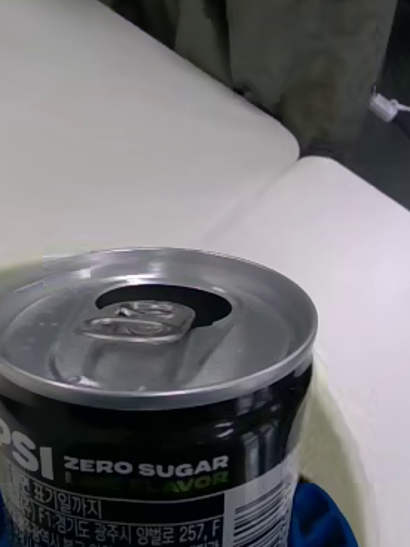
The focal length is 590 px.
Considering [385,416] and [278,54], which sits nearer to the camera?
[385,416]

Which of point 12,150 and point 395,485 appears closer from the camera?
point 395,485

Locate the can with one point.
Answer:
[146, 458]

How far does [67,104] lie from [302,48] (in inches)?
9.81

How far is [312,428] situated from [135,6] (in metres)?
0.64

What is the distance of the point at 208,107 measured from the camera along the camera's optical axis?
0.66 metres

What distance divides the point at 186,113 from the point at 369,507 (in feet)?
1.69

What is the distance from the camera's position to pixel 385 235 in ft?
2.02

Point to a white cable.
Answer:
(384, 107)

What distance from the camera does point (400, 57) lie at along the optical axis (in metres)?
2.20

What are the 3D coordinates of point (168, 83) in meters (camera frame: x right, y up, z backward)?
(-0.042, 0.215, -0.670)

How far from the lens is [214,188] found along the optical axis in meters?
0.60

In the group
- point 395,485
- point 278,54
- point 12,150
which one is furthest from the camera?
point 278,54

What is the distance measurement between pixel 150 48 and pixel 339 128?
0.24m

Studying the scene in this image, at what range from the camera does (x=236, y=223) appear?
576 millimetres

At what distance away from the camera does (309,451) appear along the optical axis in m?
0.23

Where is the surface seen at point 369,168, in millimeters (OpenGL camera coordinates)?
(497, 318, -1836)

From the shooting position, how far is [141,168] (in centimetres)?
58.8

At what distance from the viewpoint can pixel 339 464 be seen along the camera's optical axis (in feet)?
0.72
